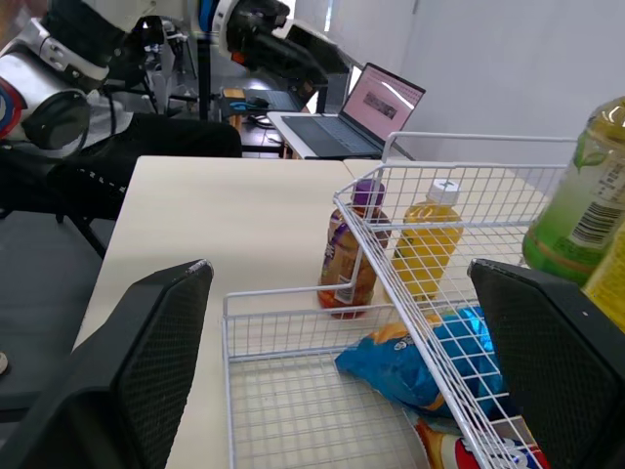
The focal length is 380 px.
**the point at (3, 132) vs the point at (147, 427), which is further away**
It would be the point at (3, 132).

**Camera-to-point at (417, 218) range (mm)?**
The camera is 385 millimeters from the point at (417, 218).

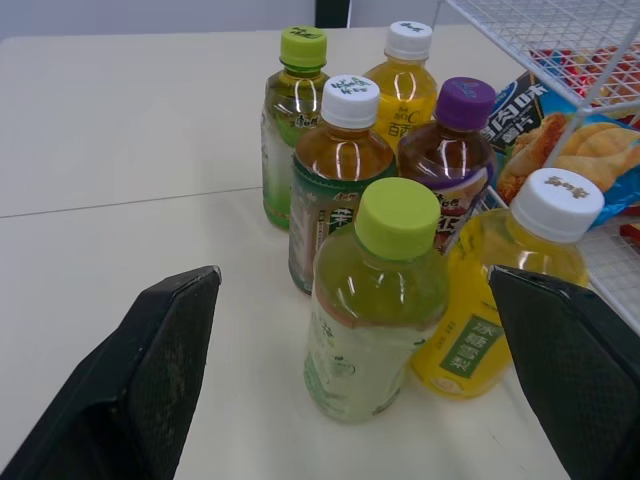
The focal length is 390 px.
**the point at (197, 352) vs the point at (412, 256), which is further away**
It would be the point at (412, 256).

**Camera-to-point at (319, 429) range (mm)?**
The camera is 226 millimeters from the point at (319, 429).

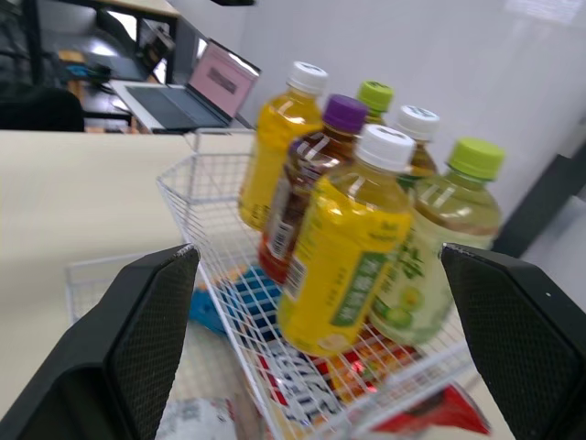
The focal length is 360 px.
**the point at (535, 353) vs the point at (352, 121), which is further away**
It would be the point at (352, 121).

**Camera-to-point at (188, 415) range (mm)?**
The camera is 298 millimeters from the point at (188, 415).

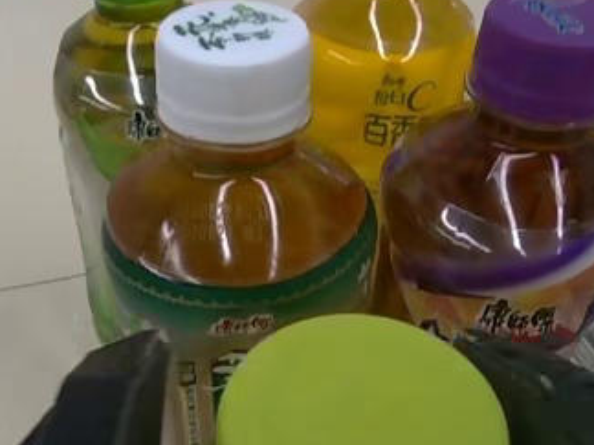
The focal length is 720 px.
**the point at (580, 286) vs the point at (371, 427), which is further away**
It would be the point at (580, 286).

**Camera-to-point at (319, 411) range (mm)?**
The camera is 75 millimeters from the point at (319, 411).

